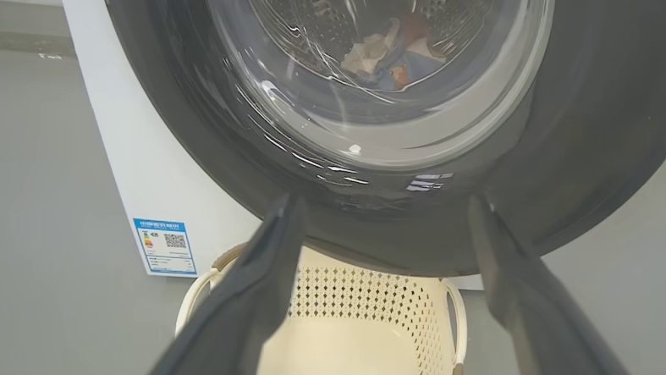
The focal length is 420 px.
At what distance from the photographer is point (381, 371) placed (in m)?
0.531

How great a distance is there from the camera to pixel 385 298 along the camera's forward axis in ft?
1.796

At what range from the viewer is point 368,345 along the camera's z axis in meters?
0.559

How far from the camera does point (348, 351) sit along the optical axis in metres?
0.562

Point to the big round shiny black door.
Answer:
(619, 50)
